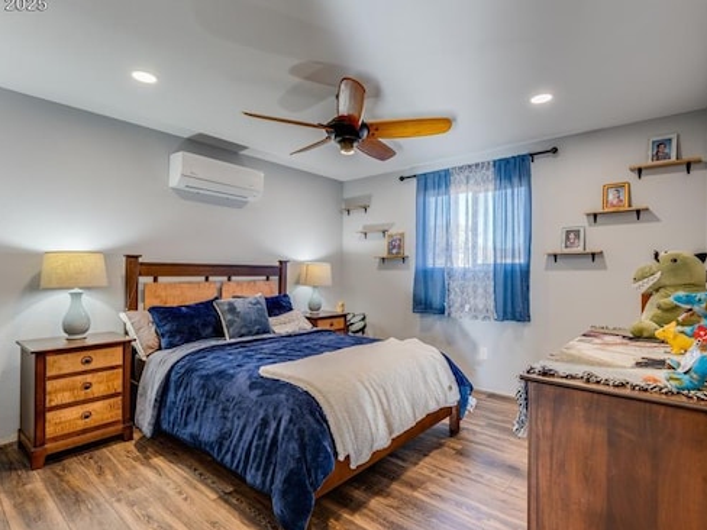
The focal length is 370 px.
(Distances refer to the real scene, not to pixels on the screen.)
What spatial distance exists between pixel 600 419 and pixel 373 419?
1.23 metres

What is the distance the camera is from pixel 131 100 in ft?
9.71

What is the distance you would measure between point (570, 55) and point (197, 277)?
3.52 m

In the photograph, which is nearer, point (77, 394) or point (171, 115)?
point (77, 394)

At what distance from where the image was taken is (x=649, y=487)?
41.8 inches

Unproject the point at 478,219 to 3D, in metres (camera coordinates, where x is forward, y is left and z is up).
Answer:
(3.94, -1.35, 0.48)

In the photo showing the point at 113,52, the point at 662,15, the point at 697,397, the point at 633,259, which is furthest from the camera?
the point at 633,259

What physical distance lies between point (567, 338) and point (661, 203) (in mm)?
1351

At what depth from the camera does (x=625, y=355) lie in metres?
1.52

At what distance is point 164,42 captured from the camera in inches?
86.8

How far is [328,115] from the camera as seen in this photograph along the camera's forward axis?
3.03m

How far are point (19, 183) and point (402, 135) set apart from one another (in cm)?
279

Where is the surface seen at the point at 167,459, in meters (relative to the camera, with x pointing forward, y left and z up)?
(2.53, 1.24, -1.31)

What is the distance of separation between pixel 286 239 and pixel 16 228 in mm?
2435

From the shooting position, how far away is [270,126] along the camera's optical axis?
132 inches

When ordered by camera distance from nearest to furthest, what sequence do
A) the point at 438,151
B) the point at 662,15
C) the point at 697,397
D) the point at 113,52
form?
the point at 697,397
the point at 662,15
the point at 113,52
the point at 438,151

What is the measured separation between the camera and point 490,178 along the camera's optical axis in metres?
3.87

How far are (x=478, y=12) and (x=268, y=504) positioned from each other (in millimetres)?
2773

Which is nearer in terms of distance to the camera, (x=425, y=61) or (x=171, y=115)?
(x=425, y=61)

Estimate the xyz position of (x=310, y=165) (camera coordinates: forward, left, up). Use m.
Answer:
(4.59, 0.50, 1.20)

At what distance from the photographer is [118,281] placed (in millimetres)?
3308

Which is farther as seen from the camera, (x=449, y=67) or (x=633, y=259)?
(x=633, y=259)

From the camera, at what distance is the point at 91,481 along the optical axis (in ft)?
7.48
